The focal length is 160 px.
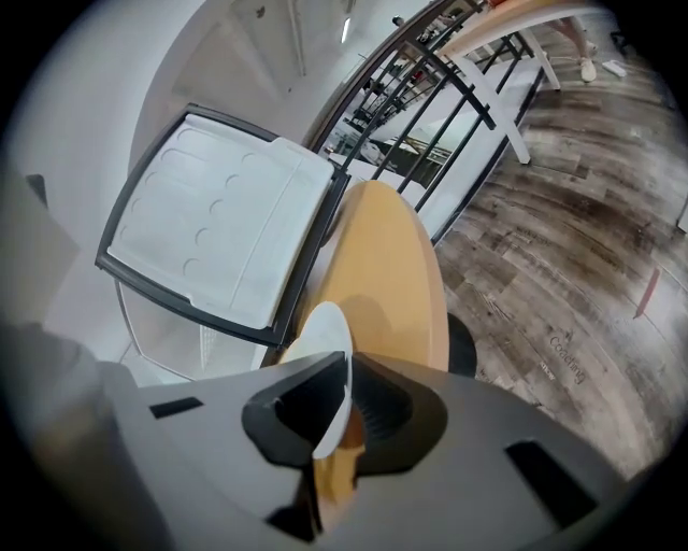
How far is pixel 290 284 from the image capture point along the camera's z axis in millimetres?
298

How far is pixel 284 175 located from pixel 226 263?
0.648 feet

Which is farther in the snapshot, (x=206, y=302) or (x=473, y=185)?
(x=473, y=185)

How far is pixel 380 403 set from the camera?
7.6cm

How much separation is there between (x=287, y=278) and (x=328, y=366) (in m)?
0.217

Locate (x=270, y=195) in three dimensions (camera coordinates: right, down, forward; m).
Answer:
(-0.148, -0.148, 0.273)

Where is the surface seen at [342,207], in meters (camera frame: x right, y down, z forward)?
(-0.015, -0.165, 0.387)

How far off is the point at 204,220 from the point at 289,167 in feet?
0.623

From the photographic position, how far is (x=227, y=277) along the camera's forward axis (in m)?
0.245

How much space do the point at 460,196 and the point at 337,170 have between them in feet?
3.335

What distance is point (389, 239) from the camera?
17.4 centimetres

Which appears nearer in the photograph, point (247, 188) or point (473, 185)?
point (247, 188)

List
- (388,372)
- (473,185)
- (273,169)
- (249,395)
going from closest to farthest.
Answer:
1. (249,395)
2. (388,372)
3. (273,169)
4. (473,185)

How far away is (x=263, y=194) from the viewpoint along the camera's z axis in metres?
0.270

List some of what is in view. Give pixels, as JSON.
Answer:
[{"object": "plate", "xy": [325, 335]}, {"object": "floor", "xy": [559, 216]}]

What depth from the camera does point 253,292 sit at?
0.254 meters

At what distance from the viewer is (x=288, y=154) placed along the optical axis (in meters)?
0.264

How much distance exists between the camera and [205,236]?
0.769ft
